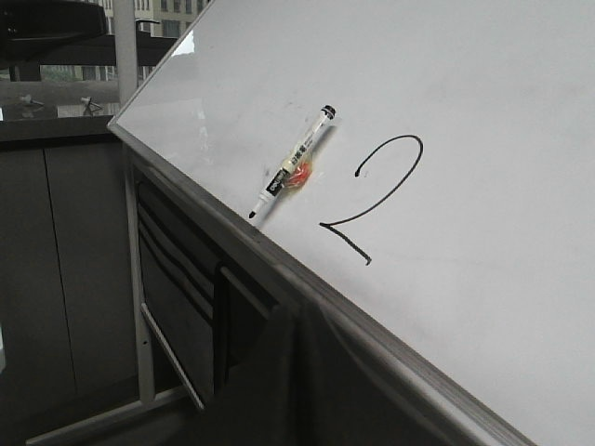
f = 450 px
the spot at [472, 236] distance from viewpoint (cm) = 31.3
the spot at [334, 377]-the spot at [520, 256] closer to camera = spot at [334, 377]
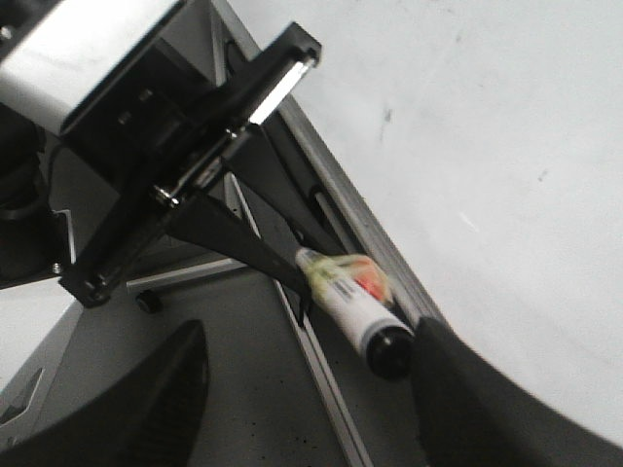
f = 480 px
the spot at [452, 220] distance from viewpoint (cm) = 30.8
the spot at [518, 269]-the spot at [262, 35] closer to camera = spot at [518, 269]
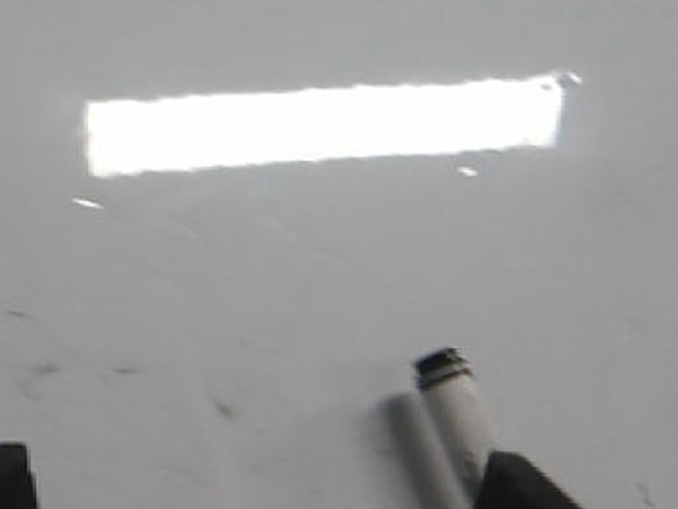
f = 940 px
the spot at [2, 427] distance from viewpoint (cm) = 24.6
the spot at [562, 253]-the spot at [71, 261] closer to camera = spot at [71, 261]
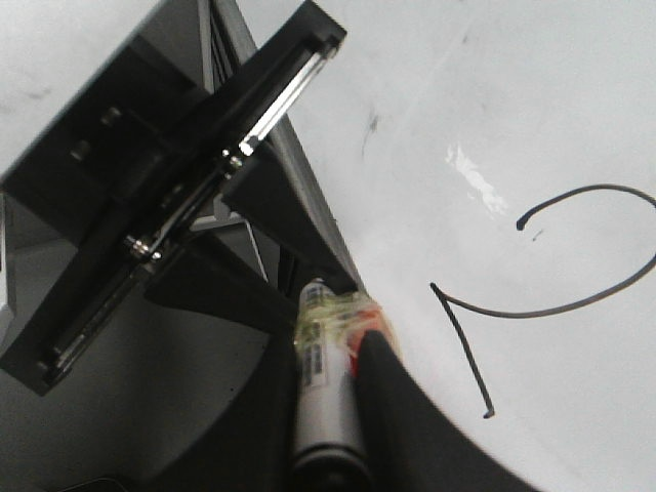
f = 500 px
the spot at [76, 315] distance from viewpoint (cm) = 16.8
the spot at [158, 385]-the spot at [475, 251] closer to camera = spot at [475, 251]
